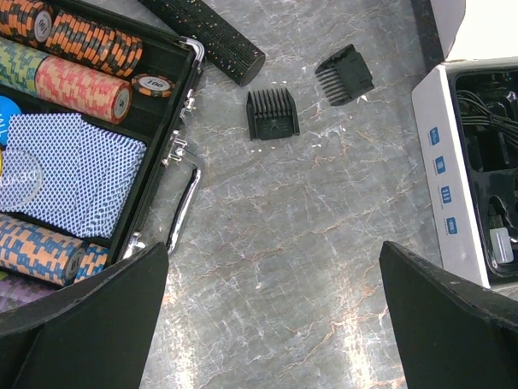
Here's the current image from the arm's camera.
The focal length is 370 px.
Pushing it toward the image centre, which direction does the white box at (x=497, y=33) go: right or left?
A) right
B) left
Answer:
B
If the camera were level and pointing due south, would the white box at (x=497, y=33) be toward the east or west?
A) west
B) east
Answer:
A
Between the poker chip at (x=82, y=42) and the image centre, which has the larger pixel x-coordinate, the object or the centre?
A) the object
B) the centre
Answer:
B
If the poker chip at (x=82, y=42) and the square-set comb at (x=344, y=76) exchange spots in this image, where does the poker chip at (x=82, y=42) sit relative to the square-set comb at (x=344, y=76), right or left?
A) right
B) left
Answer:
A
